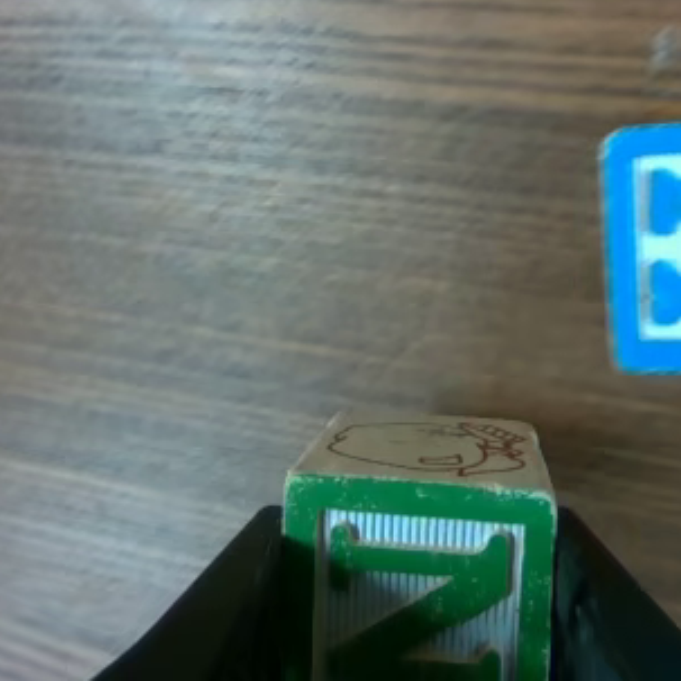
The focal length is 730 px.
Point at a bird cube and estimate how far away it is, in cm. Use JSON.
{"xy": [416, 493], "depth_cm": 8.0}
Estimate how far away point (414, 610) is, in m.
0.080
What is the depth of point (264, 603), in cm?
7.5
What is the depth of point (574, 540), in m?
0.080
